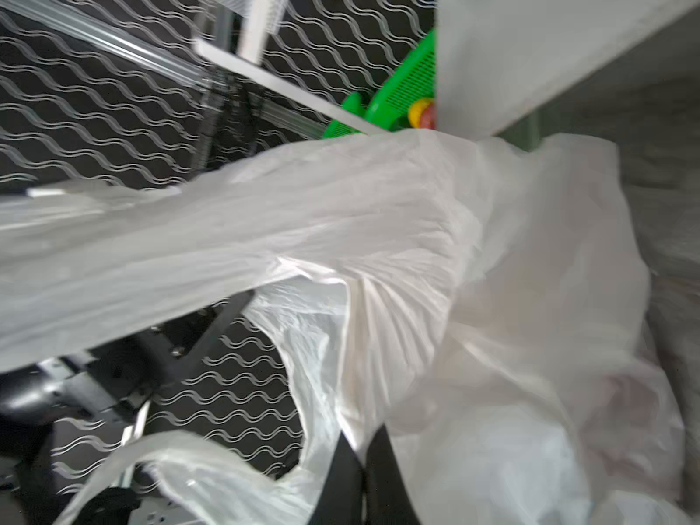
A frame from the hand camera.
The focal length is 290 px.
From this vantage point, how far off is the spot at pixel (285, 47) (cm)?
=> About 62.5 cm.
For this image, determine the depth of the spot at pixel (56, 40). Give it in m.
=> About 0.626 m.
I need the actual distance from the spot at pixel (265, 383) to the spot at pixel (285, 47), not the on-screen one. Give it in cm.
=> About 74.1 cm, straight-line.
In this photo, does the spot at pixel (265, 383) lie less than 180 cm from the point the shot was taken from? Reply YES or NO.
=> YES
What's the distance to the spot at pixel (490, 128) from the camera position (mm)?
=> Close to 214 mm.
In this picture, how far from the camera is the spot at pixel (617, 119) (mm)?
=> It's 276 mm away.
